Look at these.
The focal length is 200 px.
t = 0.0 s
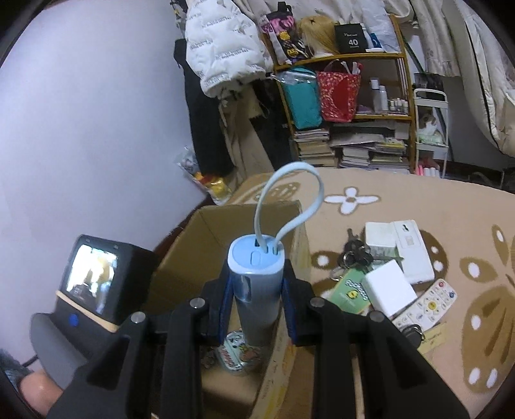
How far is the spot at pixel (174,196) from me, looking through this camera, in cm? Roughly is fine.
Somewhere near 112 centimetres.

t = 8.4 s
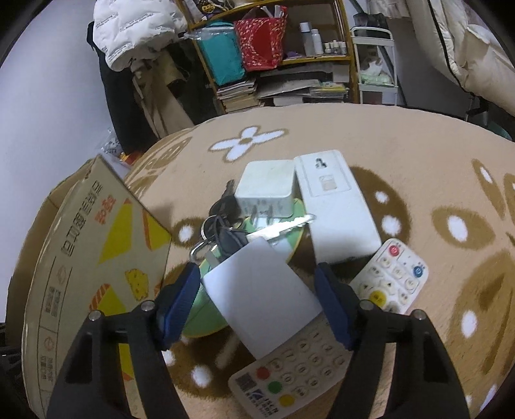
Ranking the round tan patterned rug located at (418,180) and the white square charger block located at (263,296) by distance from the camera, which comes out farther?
That's the round tan patterned rug.

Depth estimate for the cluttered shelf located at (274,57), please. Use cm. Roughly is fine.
I'd estimate 63 centimetres.

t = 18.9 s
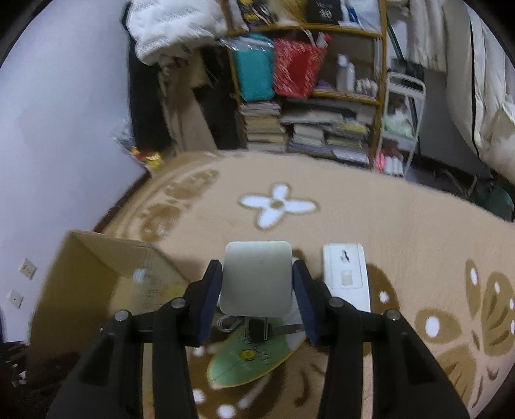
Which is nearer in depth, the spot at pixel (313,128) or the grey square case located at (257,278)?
The grey square case located at (257,278) is nearer the lens.

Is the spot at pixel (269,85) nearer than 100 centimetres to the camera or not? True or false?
True.

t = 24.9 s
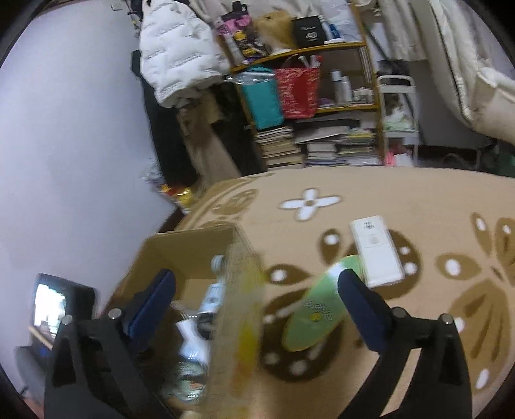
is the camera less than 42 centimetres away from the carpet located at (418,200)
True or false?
True.

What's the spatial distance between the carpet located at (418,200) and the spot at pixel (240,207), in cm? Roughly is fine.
About 36 centimetres apart.

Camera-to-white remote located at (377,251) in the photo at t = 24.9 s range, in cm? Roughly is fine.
Roughly 22 centimetres from the viewpoint.

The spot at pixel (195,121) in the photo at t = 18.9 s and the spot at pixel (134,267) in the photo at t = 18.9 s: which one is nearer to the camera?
Should be the spot at pixel (134,267) in the photo at t = 18.9 s.

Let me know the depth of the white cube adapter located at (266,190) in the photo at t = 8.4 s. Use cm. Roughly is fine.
Approximately 15 centimetres.

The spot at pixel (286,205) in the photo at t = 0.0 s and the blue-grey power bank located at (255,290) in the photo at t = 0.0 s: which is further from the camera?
The spot at pixel (286,205) in the photo at t = 0.0 s is the farther one.

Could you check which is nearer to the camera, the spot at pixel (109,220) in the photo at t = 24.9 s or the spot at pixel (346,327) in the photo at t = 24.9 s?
The spot at pixel (346,327) in the photo at t = 24.9 s is nearer the lens.

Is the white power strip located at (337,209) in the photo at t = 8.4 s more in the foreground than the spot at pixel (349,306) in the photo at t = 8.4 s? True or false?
False.

